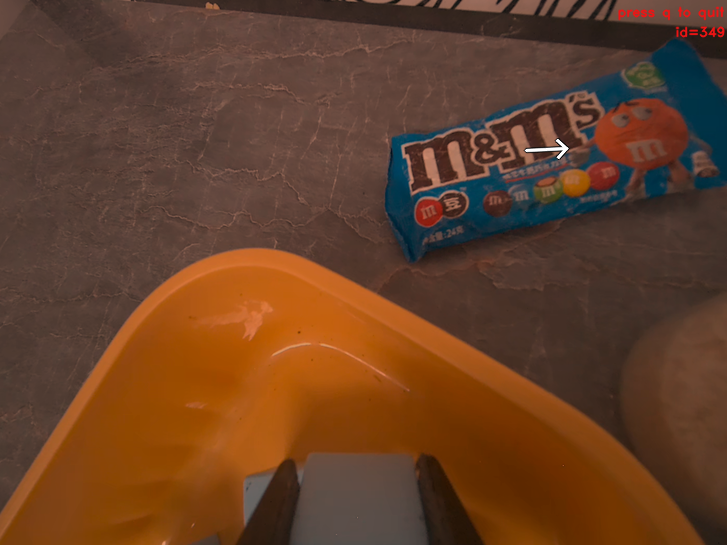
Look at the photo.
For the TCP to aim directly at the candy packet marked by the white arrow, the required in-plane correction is 8.6 cm right and 6.7 cm up.
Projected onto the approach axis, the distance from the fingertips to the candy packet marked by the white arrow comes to 9.0 cm.
